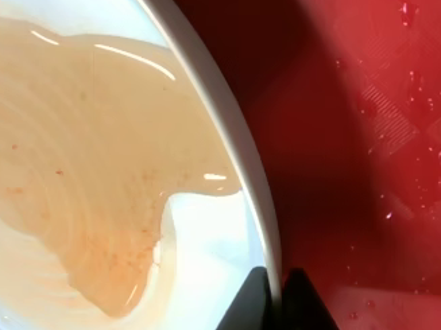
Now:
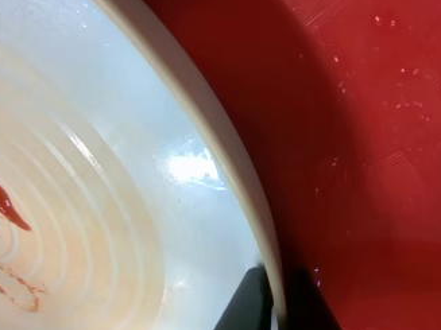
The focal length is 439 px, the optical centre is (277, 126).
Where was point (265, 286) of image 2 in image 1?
on the gripper
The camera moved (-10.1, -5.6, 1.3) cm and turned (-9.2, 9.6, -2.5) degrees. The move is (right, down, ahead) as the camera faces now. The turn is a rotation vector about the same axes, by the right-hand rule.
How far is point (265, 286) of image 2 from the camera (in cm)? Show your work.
In image 1: it moves with the camera, so can't triangulate
Depth by eye ~ 8.2 cm
